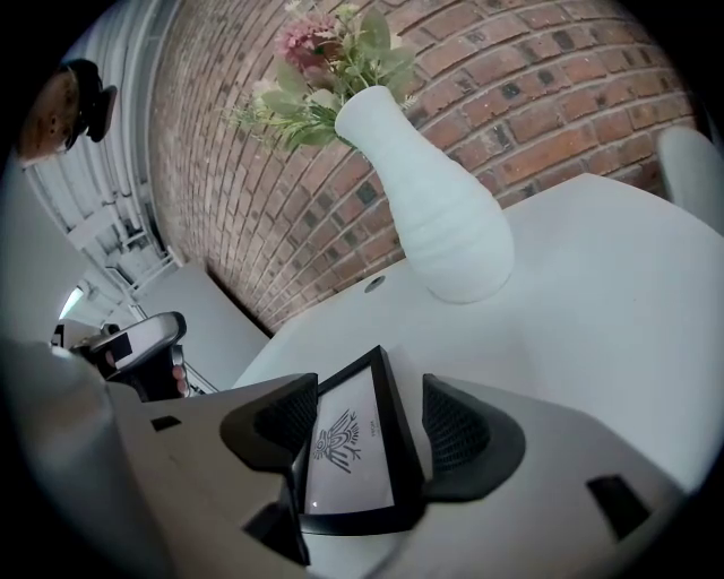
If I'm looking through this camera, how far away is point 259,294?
92.1cm
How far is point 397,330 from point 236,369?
121.3cm
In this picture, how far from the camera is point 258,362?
65.0cm
